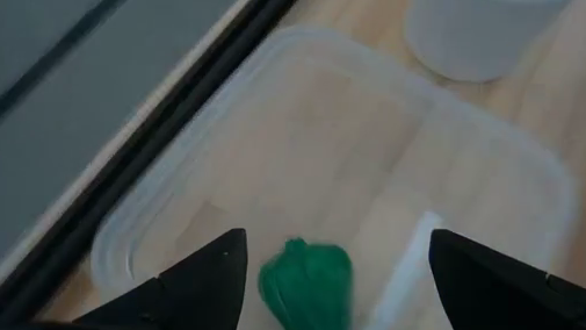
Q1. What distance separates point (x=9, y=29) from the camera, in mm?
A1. 1398

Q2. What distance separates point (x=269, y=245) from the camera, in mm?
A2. 221

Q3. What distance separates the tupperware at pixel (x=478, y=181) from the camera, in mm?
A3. 237

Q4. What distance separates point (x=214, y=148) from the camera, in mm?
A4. 247

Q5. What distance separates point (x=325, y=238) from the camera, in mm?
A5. 222

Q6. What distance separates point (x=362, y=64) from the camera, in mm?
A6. 271

